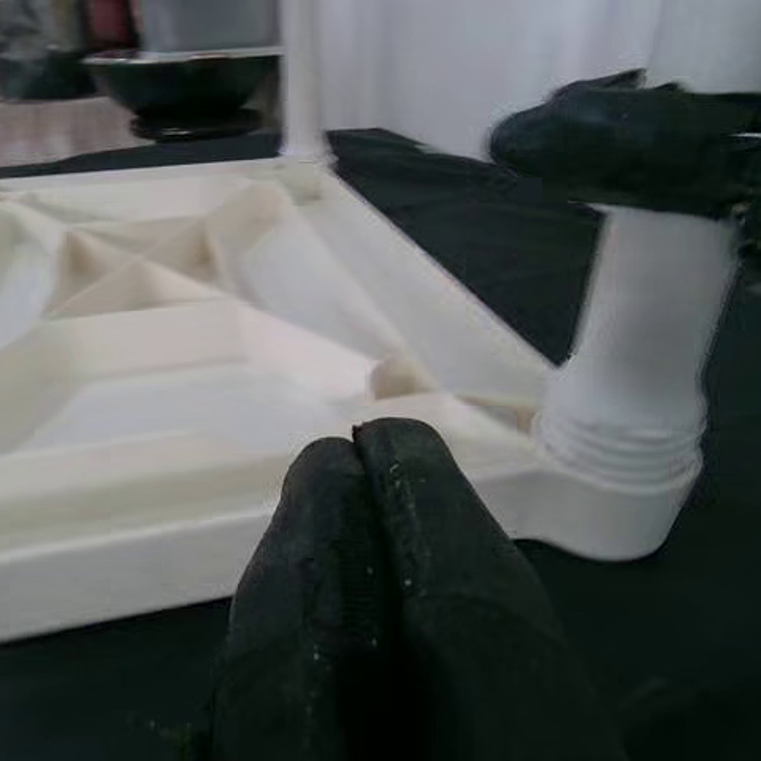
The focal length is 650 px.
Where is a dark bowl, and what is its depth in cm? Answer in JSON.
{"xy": [203, 83], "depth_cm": 78.7}
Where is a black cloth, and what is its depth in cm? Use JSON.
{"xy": [111, 698], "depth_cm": 17.1}
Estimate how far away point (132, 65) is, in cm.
77.3
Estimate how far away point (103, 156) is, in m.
0.84
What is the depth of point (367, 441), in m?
0.09
